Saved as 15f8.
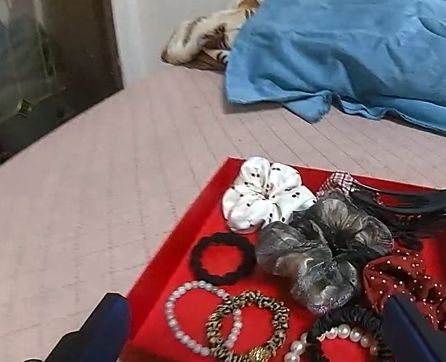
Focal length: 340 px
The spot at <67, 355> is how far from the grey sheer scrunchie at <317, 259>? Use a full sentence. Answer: The grey sheer scrunchie at <317, 259> and the spot at <67, 355> sit about 6.7 in from each other.
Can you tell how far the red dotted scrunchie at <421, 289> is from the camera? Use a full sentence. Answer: From the lens, the red dotted scrunchie at <421, 289> is about 7.3 in away.
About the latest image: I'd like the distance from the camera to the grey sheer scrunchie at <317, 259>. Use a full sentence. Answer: Along the camera's viewing axis, the grey sheer scrunchie at <317, 259> is 8.2 in out.
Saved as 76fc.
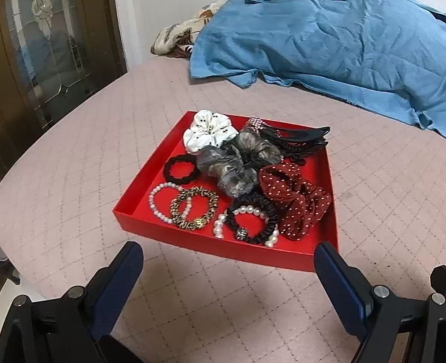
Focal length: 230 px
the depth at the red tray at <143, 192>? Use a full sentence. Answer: The scene depth at the red tray at <143, 192> is 11.0 in.
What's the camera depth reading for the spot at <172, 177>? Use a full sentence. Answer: The distance between the lens and the spot at <172, 177> is 11.7 in.
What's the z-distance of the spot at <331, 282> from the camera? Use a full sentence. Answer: The photo places the spot at <331, 282> at a depth of 3.3 in.
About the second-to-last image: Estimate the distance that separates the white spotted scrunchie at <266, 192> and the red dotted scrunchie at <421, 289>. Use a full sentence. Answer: The red dotted scrunchie at <421, 289> lies at a distance from the white spotted scrunchie at <266, 192> of about 6.7 in.
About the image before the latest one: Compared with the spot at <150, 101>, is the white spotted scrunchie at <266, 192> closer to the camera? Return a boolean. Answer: true
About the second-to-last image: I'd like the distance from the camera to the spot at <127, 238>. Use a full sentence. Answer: The scene depth at the spot at <127, 238> is 12.3 in.
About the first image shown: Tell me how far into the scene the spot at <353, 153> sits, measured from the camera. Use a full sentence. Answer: Seen from the camera, the spot at <353, 153> lies at a depth of 17.2 in.
